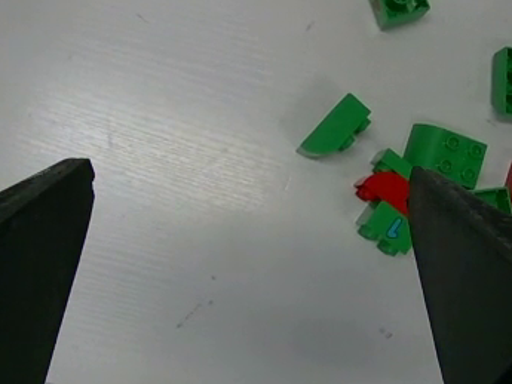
> which direction does the green brick seen at x=380, y=224 have to move sideways to be centered in the pic?
left
> To back off from the small green lego seen at x=440, y=150, should the gripper slide right or left?
left
> Which way in the image, up or down, should the robot move the green brick seen at x=380, y=224 to put it at the small green lego seen at x=440, y=150?
up
